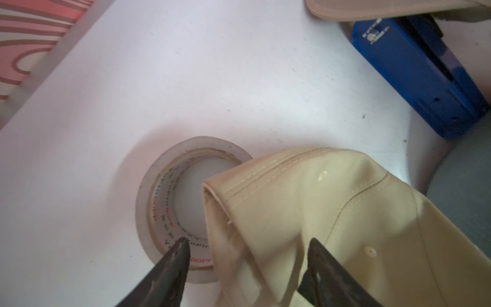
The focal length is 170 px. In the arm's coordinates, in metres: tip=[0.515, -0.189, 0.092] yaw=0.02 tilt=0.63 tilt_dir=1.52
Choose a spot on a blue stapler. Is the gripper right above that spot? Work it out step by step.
Blue stapler: at (412, 74)
Going straight down, the gripper lands at: (242, 218)
Offset right in the image ≈ 0.178 m
Offset up in the image ≈ 0.136 m
Image right, in the arm's axes = (cos(yaw), sin(yaw)) = (cos(0.02), sin(0.02)) = (1.000, 0.020)
Image up, in the arm's axes = (-sin(yaw), cos(yaw)) = (-0.020, 1.000)
Move = offset right · image right + offset up · image up = 0.178 · (1.000, 0.020) + 0.136 · (-0.020, 1.000) = (0.175, 0.140) m
Target = tip + move = (0.515, -0.189) + (0.175, 0.140) = (0.690, -0.049) m
Distance to move = √(0.175² + 0.140²) = 0.224 m
Lined up (within 0.02 m)? 0.224 ≥ 0.02, so no
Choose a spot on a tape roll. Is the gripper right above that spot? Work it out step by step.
Tape roll: at (159, 207)
Going straight down, the gripper lands at: (242, 218)
Offset right in the image ≈ -0.069 m
Offset up in the image ≈ 0.014 m
Image right, in the arm's axes = (cos(yaw), sin(yaw)) = (cos(0.02), sin(0.02)) = (1.000, 0.020)
Image up, in the arm's axes = (-sin(yaw), cos(yaw)) = (-0.020, 1.000)
Move = offset right · image right + offset up · image up = -0.069 · (1.000, 0.020) + 0.014 · (-0.020, 1.000) = (-0.069, 0.013) m
Target = tip + move = (0.515, -0.189) + (-0.069, 0.013) = (0.446, -0.176) m
Distance to move = √((-0.069)² + 0.013²) = 0.070 m
Lined up (within 0.02 m)? 0.070 ≥ 0.02, so no
